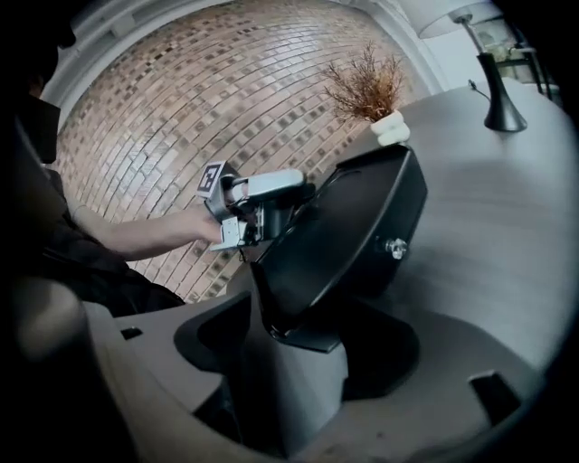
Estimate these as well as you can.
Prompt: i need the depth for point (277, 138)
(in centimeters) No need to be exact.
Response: 58 centimeters.

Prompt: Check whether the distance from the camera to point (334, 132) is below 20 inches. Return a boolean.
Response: False

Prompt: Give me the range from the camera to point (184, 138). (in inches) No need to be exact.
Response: 17 inches.

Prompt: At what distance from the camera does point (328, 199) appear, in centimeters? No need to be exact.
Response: 19 centimeters.

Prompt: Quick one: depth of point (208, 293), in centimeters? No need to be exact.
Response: 60 centimeters.

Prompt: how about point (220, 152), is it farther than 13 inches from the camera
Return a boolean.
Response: True

